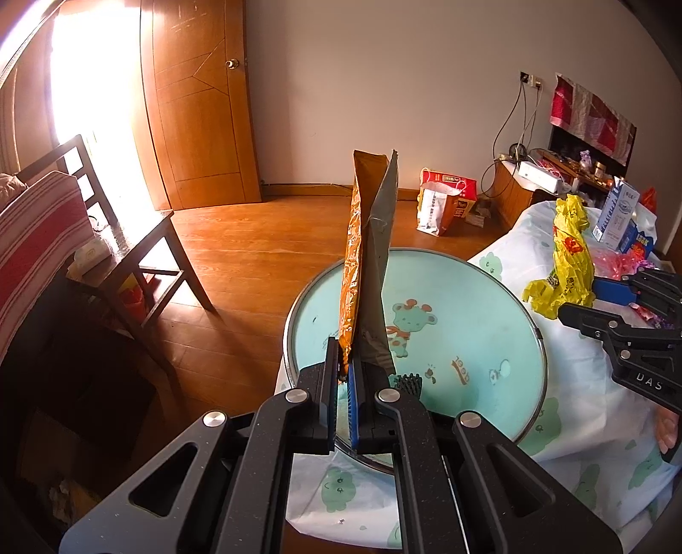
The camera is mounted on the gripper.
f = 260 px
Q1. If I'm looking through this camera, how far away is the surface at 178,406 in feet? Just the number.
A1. 2.3

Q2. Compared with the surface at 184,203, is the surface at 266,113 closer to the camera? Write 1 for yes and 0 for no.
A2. 1

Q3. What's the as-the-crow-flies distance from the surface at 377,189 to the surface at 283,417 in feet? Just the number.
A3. 0.4

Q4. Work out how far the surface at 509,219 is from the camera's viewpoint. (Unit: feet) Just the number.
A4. 4.5

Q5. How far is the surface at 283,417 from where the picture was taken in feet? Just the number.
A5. 0.2

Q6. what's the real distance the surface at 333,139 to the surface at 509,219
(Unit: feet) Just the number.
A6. 4.0

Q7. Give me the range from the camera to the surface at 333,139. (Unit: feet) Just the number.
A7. 4.9

